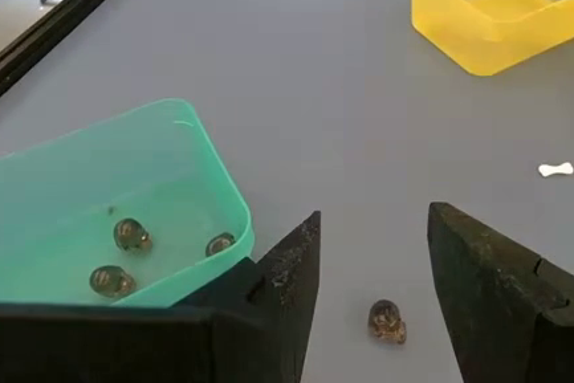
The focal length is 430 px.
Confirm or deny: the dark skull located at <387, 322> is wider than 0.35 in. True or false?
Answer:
True
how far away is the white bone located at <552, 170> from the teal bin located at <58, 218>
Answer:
The Euclidean distance from the teal bin located at <58, 218> to the white bone located at <552, 170> measures 14.2 in.
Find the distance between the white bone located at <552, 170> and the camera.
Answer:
The white bone located at <552, 170> appears at a camera distance of 12.8 in.
